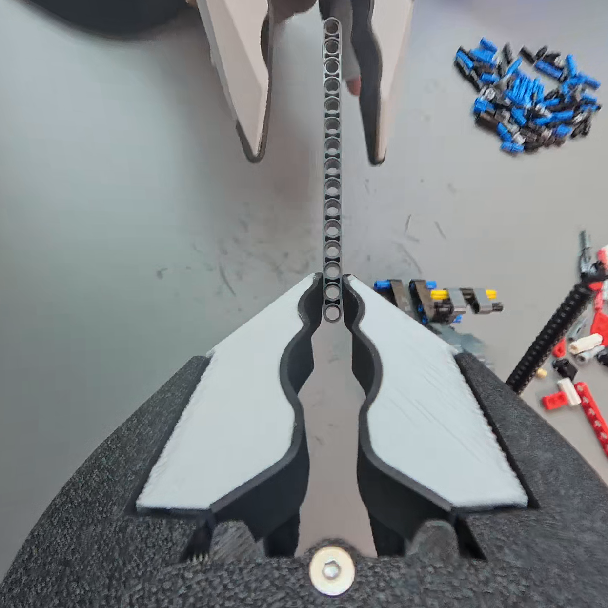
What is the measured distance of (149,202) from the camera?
21.4 cm

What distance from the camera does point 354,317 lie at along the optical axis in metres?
0.126

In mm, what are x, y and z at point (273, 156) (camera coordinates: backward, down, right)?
(-240, -87, -16)

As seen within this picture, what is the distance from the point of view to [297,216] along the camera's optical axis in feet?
0.760

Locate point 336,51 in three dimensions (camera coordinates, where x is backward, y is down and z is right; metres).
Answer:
(-0.167, -0.105, 0.015)

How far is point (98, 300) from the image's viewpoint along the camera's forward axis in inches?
7.64

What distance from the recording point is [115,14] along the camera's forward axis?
23.2 centimetres

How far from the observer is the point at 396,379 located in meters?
0.086

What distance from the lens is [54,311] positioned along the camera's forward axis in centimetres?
18.8

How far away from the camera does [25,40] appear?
0.225 metres

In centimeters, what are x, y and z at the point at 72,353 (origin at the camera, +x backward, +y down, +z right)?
(-18.5, 2.3, -10.2)

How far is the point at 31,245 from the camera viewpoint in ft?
0.639
